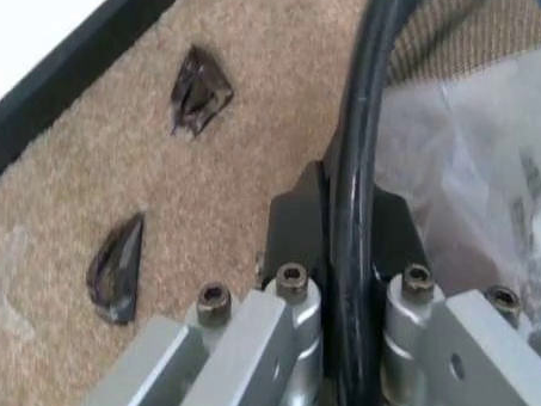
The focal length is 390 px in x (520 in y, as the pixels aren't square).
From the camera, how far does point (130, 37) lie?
1.182ft

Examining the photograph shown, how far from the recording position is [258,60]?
37.7cm

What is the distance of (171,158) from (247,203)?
0.076 meters

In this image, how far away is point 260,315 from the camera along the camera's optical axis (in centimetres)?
8.0

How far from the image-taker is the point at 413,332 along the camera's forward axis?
0.085 metres

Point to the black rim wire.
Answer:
(363,136)

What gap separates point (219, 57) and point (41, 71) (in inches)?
5.77

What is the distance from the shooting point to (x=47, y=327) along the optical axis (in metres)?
0.339

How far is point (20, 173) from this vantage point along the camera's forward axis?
35.1 centimetres

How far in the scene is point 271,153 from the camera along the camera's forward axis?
14.47 inches

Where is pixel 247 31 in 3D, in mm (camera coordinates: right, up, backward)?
(-21, 126, -379)

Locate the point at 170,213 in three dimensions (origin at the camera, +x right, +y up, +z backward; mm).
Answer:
(-89, -7, -357)

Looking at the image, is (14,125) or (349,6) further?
(349,6)

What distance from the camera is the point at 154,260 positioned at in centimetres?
35.2

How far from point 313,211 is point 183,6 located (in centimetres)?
31.5

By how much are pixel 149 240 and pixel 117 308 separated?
5.0cm
